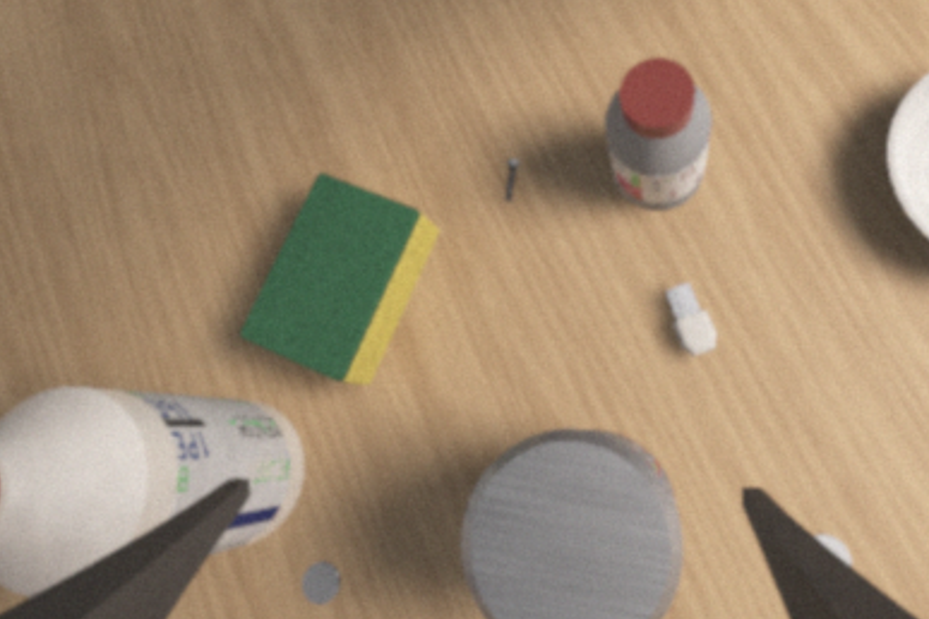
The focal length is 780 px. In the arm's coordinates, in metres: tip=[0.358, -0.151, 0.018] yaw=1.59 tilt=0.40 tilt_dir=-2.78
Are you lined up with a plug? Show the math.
Plug: at (692, 322)
Spot straight below the gripper: (563, 467)
Gap right in the picture ~ 0.048 m
Gap up in the picture ~ 0.061 m
Picture right, in the arm's axes = (cos(yaw), sin(yaw)) = (cos(1.59), sin(1.59)) = (-0.019, 1.000)
Picture up, in the arm's axes = (-sin(yaw), cos(yaw)) = (-1.000, -0.019)
Move = gap right * picture right + gap up * picture up = 0.048 * (-0.019, 1.000) + 0.061 * (-1.000, -0.019) = (-0.062, 0.047) m
Target = tip + move = (0.358, -0.151) + (-0.062, 0.047) = (0.296, -0.104) m
Length of the move = sqrt((-0.062)**2 + 0.047**2) = 0.078 m
Lined up (within 0.02 m)? 0.078 >= 0.02, so no
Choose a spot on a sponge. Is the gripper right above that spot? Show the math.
Sponge: at (342, 281)
Spot straight below the gripper: (563, 467)
Gap right in the picture ~ -0.114 m
Gap up in the picture ~ 0.078 m
Picture right, in the arm's axes = (cos(yaw), sin(yaw)) = (cos(1.59), sin(1.59)) = (-0.019, 1.000)
Picture up, in the arm's axes = (-sin(yaw), cos(yaw)) = (-1.000, -0.019)
Move = gap right * picture right + gap up * picture up = -0.114 * (-0.019, 1.000) + 0.078 * (-1.000, -0.019) = (-0.076, -0.115) m
Target = tip + move = (0.358, -0.151) + (-0.076, -0.115) = (0.282, -0.266) m
Length of the move = sqrt((-0.076)**2 + (-0.115)**2) = 0.138 m
Lined up (within 0.02 m)? 0.138 >= 0.02, so no
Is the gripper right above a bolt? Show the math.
Bolt: at (510, 181)
Spot straight below the gripper: (563, 467)
Gap right in the picture ~ -0.041 m
Gap up in the picture ~ 0.137 m
Picture right, in the arm's axes = (cos(yaw), sin(yaw)) = (cos(1.59), sin(1.59)) = (-0.019, 1.000)
Picture up, in the arm's axes = (-sin(yaw), cos(yaw)) = (-1.000, -0.019)
Move = gap right * picture right + gap up * picture up = -0.041 * (-0.019, 1.000) + 0.137 * (-1.000, -0.019) = (-0.136, -0.044) m
Target = tip + move = (0.358, -0.151) + (-0.136, -0.044) = (0.222, -0.195) m
Length of the move = sqrt((-0.136)**2 + (-0.044)**2) = 0.143 m
Lined up (within 0.02 m)? 0.143 >= 0.02, so no
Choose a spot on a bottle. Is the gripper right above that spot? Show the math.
Bottle: at (658, 135)
Spot straight below the gripper: (563, 467)
Gap right in the picture ~ 0.034 m
Gap up in the picture ~ 0.127 m
Picture right, in the arm's axes = (cos(yaw), sin(yaw)) = (cos(1.59), sin(1.59)) = (-0.019, 1.000)
Picture up, in the arm's axes = (-sin(yaw), cos(yaw)) = (-1.000, -0.019)
Move = gap right * picture right + gap up * picture up = 0.034 * (-0.019, 1.000) + 0.127 * (-1.000, -0.019) = (-0.128, 0.032) m
Target = tip + move = (0.358, -0.151) + (-0.128, 0.032) = (0.230, -0.119) m
Length of the move = sqrt((-0.128)**2 + 0.032**2) = 0.132 m
Lined up (within 0.02 m)? 0.132 >= 0.02, so no
